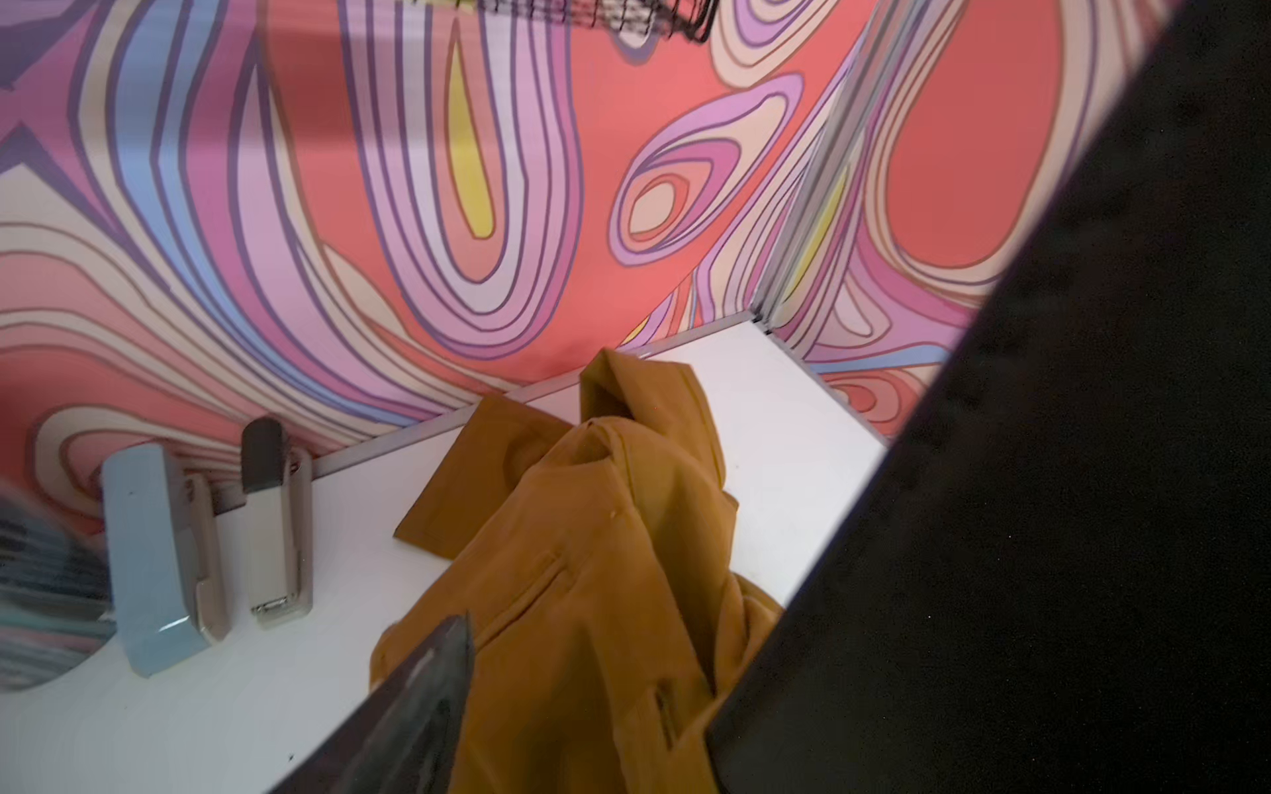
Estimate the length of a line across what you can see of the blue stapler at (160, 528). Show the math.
Real size ≈ 15.1 cm
Endpoints: (150, 443), (177, 662)
Size in pixels = √((177 - 150)² + (662 - 443)²) = 221 px
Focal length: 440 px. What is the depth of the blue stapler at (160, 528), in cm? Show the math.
Distance from the camera = focal length · real size / size in pixels = 440 · 15.1 / 221 = 30.1 cm
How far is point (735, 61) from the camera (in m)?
0.45
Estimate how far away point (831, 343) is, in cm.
68.7
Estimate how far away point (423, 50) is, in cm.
30.6
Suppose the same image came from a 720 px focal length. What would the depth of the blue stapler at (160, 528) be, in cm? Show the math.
Distance from the camera = focal length · real size / size in pixels = 720 · 15.1 / 221 = 49.2 cm
